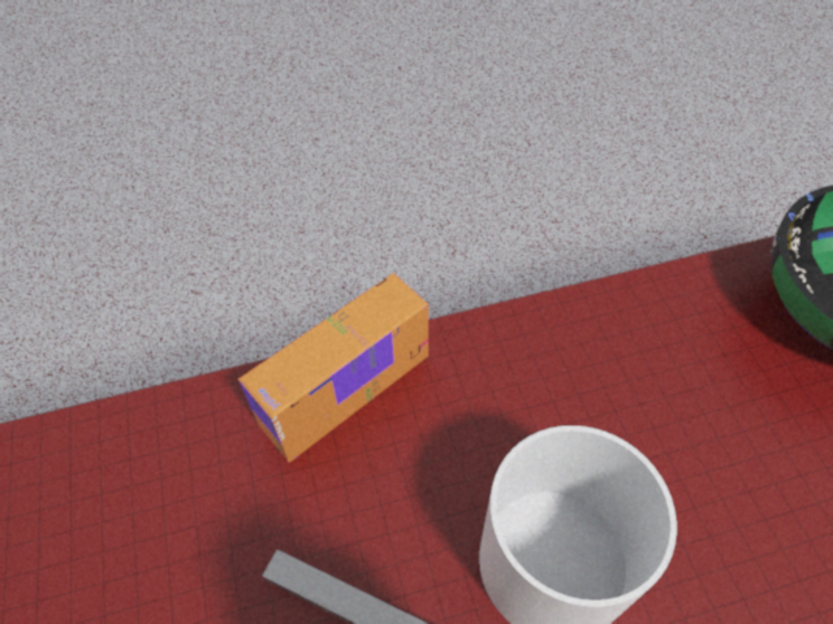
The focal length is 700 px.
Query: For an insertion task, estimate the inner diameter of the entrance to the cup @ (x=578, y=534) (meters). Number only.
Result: 0.046
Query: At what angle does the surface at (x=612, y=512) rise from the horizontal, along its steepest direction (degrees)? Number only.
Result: 89
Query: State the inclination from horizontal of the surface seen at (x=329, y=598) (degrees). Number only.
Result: 0
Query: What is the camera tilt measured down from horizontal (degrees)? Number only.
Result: 55
